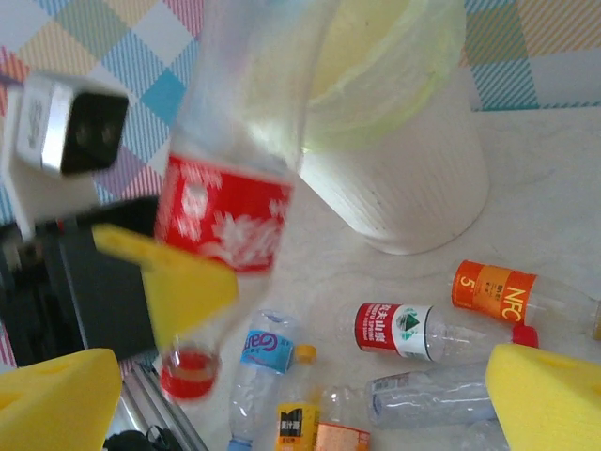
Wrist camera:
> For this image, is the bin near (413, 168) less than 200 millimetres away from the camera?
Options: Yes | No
No
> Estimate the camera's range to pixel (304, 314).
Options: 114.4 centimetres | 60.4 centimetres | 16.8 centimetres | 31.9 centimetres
60.4 centimetres
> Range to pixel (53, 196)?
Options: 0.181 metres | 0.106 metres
0.181 metres
